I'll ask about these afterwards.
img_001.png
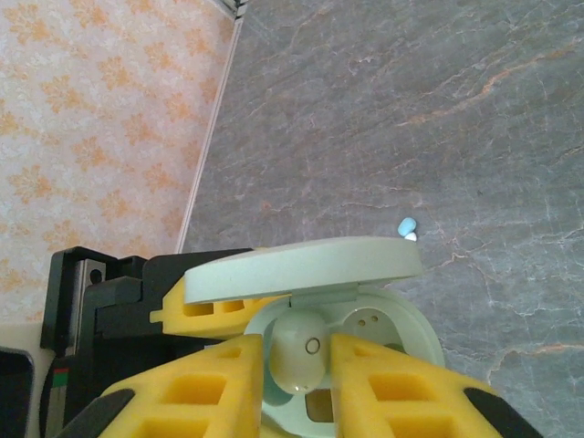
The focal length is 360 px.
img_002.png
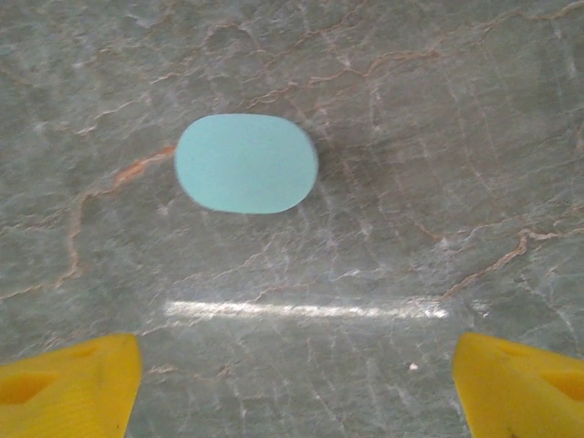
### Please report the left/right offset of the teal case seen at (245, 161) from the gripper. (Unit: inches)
left 0.8

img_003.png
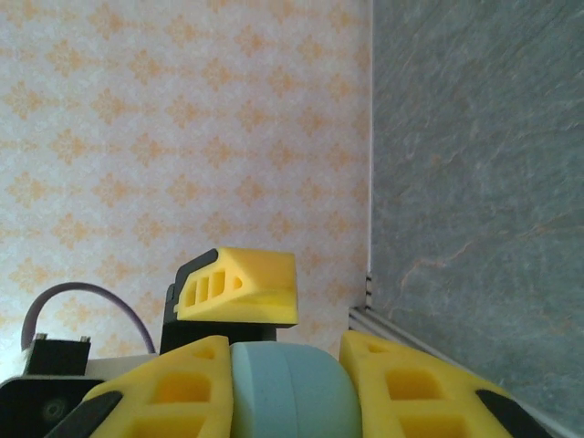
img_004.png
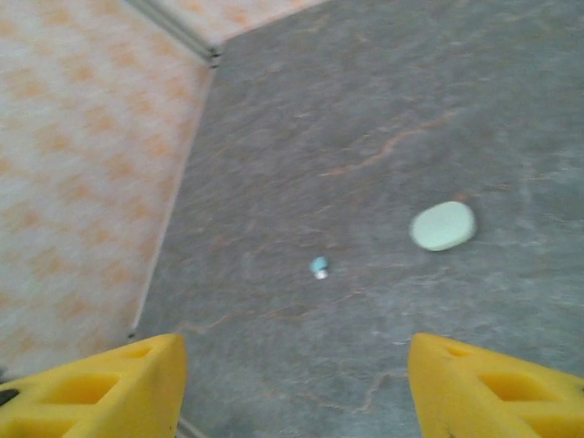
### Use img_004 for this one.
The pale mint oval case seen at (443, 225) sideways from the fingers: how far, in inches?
right 5.7

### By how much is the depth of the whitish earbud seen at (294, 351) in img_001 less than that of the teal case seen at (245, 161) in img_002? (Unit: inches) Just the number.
2.2

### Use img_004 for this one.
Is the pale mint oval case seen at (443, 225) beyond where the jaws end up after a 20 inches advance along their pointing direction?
No.

